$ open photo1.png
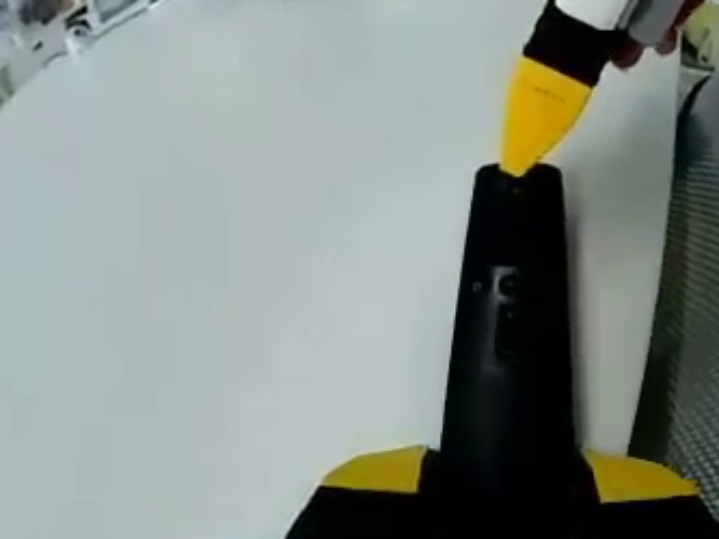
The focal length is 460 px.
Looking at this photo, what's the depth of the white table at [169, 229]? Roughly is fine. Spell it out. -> twenty-four centimetres
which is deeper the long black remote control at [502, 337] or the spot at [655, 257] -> the spot at [655, 257]
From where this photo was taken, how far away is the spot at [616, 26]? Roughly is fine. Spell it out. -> eleven centimetres
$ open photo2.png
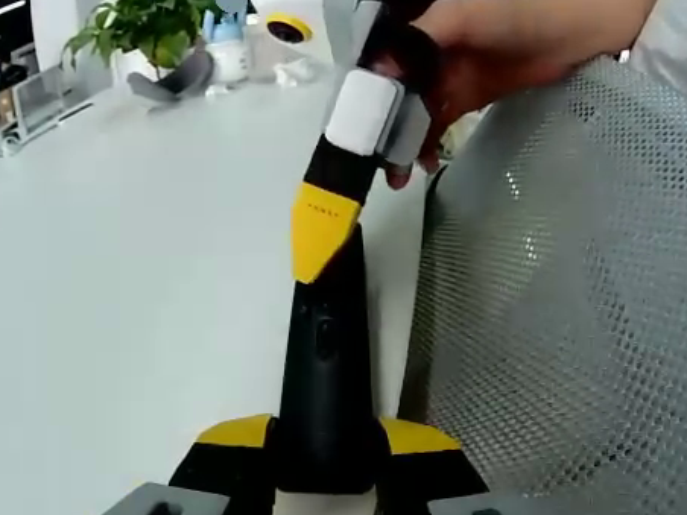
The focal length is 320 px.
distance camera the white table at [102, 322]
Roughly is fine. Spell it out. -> fifteen centimetres
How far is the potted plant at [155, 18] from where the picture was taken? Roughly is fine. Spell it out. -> forty centimetres
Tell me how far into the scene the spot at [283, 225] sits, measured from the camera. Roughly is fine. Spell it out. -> twenty-two centimetres
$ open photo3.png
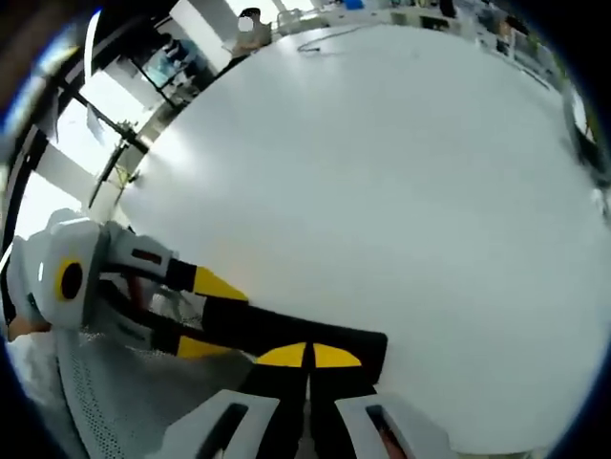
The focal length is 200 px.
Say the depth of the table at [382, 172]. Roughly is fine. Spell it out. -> sixteen centimetres
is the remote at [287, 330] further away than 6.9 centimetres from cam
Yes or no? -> yes
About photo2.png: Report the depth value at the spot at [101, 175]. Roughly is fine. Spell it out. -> twenty-nine centimetres
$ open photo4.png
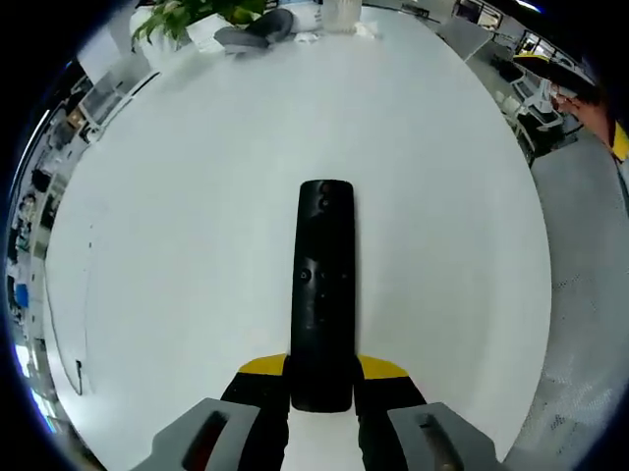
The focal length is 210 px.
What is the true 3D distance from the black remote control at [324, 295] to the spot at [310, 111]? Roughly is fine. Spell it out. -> eighteen centimetres
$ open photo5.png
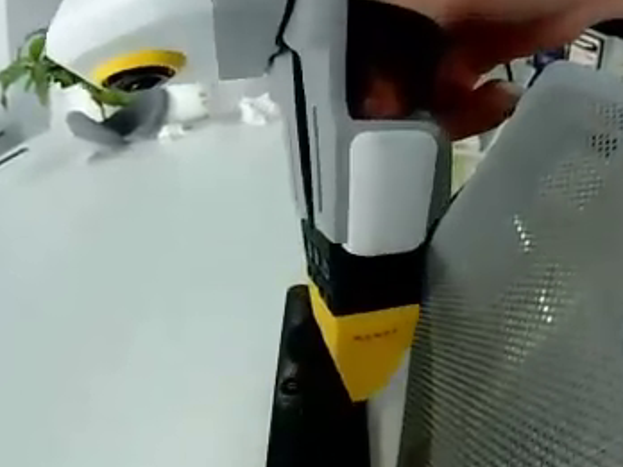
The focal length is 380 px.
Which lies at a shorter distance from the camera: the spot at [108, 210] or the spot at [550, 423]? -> the spot at [550, 423]
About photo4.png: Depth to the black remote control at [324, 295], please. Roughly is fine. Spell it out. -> eleven centimetres
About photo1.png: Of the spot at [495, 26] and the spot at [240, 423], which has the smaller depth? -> the spot at [240, 423]
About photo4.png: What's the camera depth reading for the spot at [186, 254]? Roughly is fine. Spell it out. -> fourteen centimetres
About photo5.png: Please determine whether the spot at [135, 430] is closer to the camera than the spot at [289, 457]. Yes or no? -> no
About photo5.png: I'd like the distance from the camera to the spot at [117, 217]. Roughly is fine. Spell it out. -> thirty-two centimetres
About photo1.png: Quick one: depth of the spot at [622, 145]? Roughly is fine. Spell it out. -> nineteen centimetres
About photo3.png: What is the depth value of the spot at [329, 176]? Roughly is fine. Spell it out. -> eighteen centimetres
